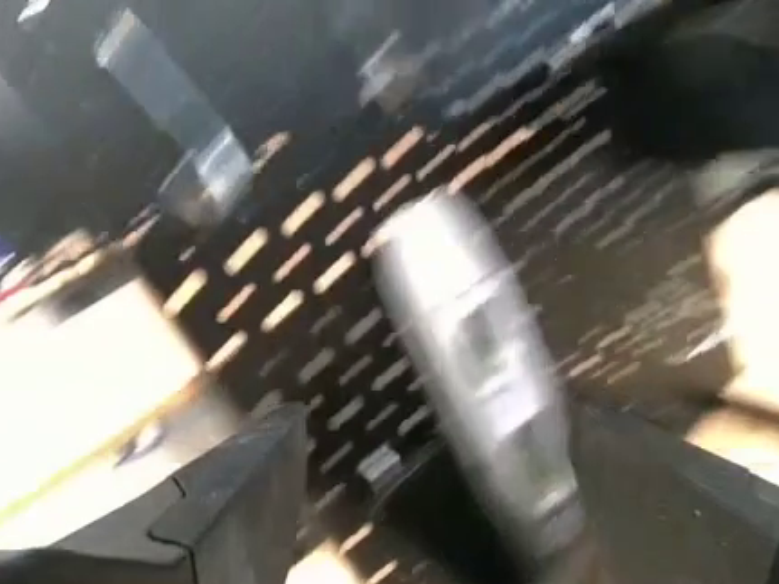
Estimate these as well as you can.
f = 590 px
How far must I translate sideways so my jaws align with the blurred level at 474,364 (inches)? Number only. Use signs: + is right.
1.0
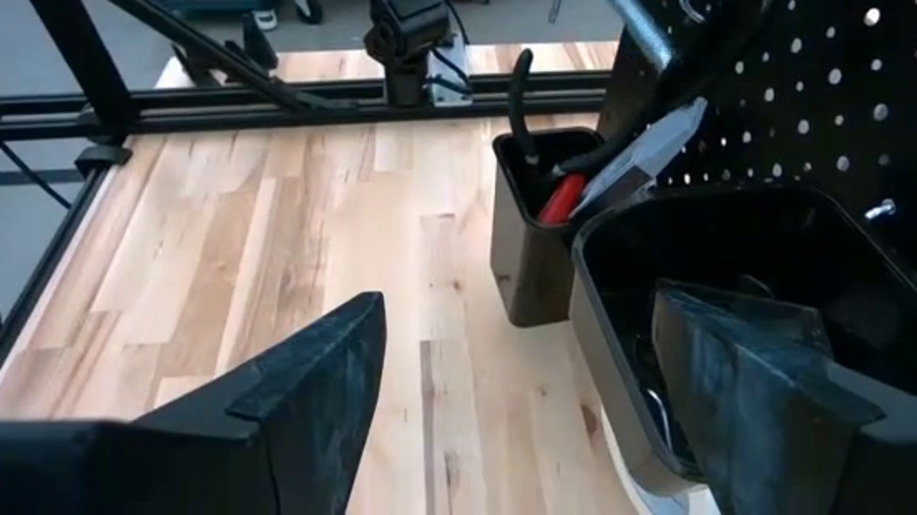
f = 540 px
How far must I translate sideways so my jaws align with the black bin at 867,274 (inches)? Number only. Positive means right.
5.4
